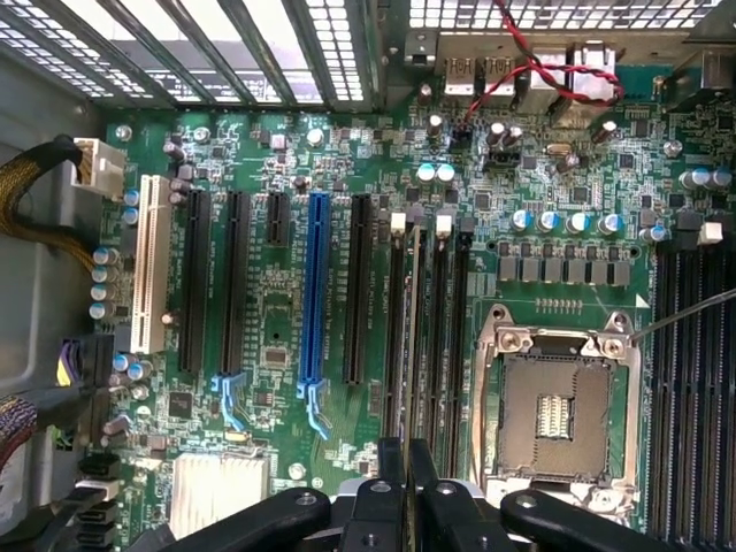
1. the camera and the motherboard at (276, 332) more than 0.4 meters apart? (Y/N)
N
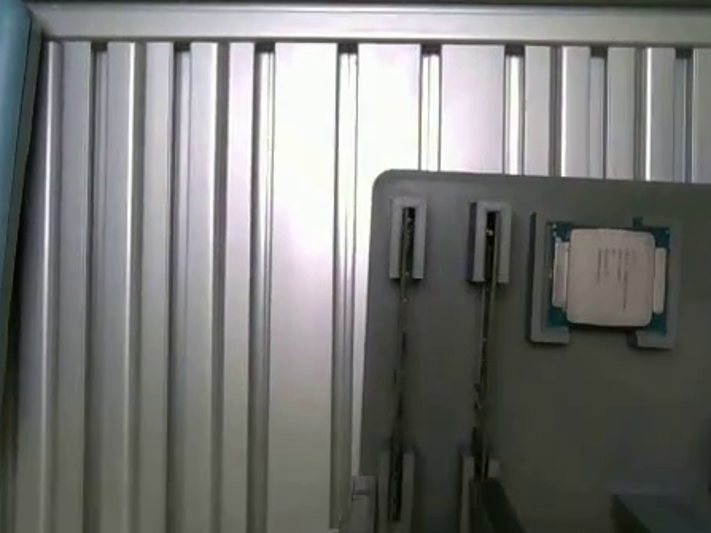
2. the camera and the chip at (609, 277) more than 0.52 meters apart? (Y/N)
N
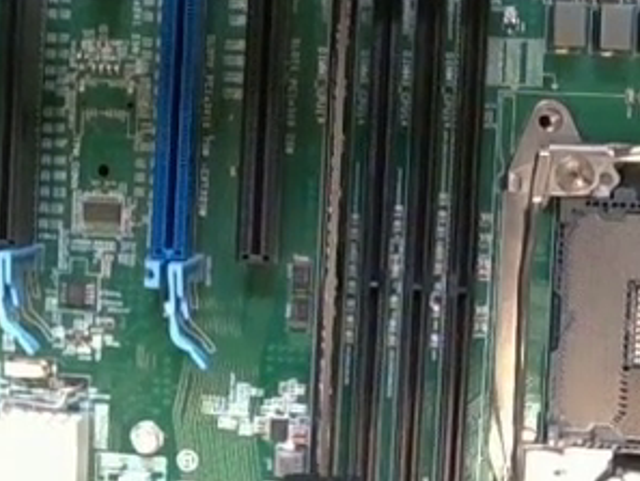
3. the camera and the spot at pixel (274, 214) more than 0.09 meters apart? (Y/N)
Y
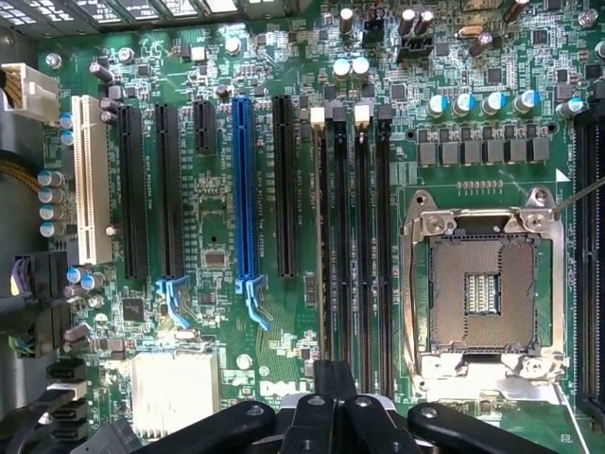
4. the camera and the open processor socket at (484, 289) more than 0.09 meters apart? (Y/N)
Y
